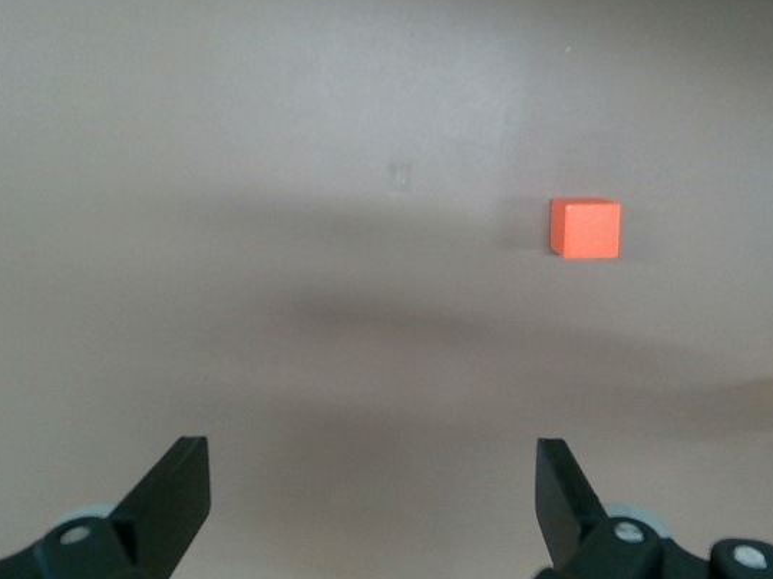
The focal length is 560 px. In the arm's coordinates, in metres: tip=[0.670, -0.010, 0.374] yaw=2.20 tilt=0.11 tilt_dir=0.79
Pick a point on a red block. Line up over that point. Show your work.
Red block: pixel (584, 221)
Where the gripper would land: (391, 228)
Gap right in the picture ≈ 0.174 m
Gap up in the picture ≈ 0.011 m
Picture right, in the arm's axes = (cos(yaw), sin(yaw)) = (cos(2.20), sin(2.20)) = (-0.589, 0.808)
Picture up, in the arm's axes = (-sin(yaw), cos(yaw)) = (-0.808, -0.589)
Move = gap right × picture right + gap up × picture up = 0.174 × (-0.589, 0.808) + 0.011 × (-0.808, -0.589) = (-0.111, 0.134) m
New position = tip + move = (0.670, -0.010) + (-0.111, 0.134) = (0.559, 0.124) m
Distance to move = √((-0.111)² + 0.134²) = 0.174 m
Lined up before moving (within 0.02 m)? 0.174 ≥ 0.02, so no
